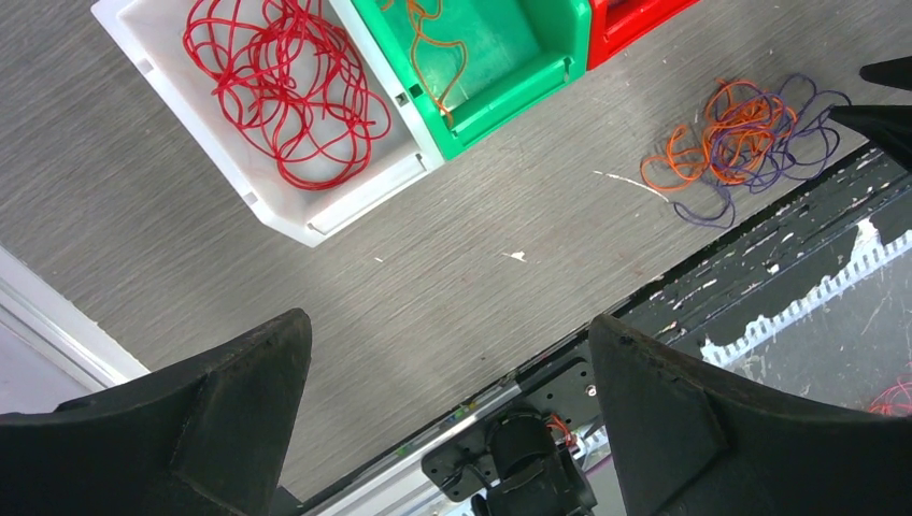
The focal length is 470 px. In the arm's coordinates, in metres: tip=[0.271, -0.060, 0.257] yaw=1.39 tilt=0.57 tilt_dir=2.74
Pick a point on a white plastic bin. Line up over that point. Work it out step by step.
White plastic bin: pixel (143, 24)
Spot straight below the gripper: (411, 190)
Offset right in the picture ≈ -0.147 m
Offset up in the picture ≈ 0.109 m
Picture right, in the arm's axes = (cos(yaw), sin(yaw)) = (cos(1.39), sin(1.39)) = (0.180, 0.984)
Picture up, in the arm's axes = (-sin(yaw), cos(yaw)) = (-0.984, 0.180)
Move = offset right × picture right + offset up × picture up = -0.147 × (0.180, 0.984) + 0.109 × (-0.984, 0.180) = (-0.134, -0.125) m
Target = tip + move = (0.271, -0.060) + (-0.134, -0.125) = (0.137, -0.185) m
Length of the move = √((-0.134)² + (-0.125)²) = 0.183 m
Lined up before the move (within 0.02 m)? 0.183 ≥ 0.02, so no
